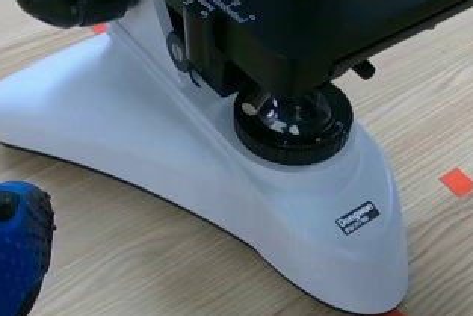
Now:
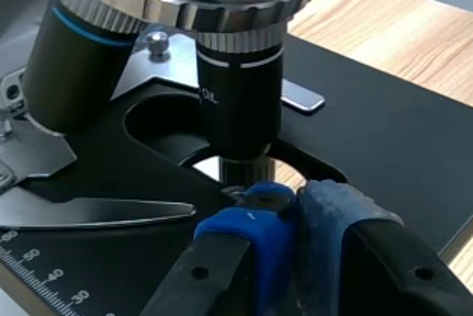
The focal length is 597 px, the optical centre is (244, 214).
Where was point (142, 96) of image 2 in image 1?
out of view
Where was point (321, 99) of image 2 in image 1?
out of view
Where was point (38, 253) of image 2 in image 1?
out of view
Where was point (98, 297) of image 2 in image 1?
out of view
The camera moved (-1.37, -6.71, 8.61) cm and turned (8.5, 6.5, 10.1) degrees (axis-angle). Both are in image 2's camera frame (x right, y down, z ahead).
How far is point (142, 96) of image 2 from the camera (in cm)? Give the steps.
In image 1: out of view, so can't triangulate
Estimated depth ~ 19.8 cm
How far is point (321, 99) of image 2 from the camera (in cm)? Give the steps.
In image 1: out of view, so can't triangulate
Estimated depth ~ 19.3 cm
